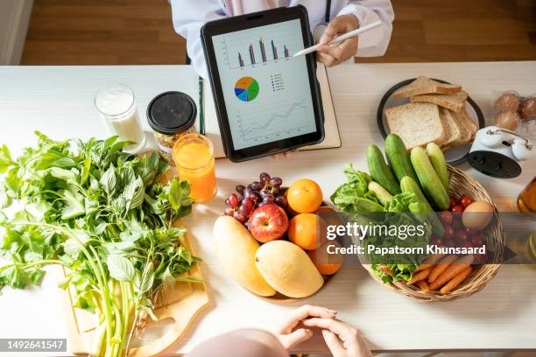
Prompt: Along the viewing direction, how far away is the tablet computer (m)? Number only.
Response: 1.3

Prompt: Need depth of the stylus pen from the camera. I need it in m. Number only.
Response: 1.3

Prompt: In this picture, how far from the camera is the spot at pixel (436, 276) (m)? Number only.
Response: 1.2

Prompt: Is the bowl of fruit at (276, 239) or is the spot at pixel (350, 80) the farther one from the camera?
Response: spot at pixel (350, 80)

Prompt: How far back from the lens is the mango fruit at (239, 255) (m)? Number only.
Response: 1.2

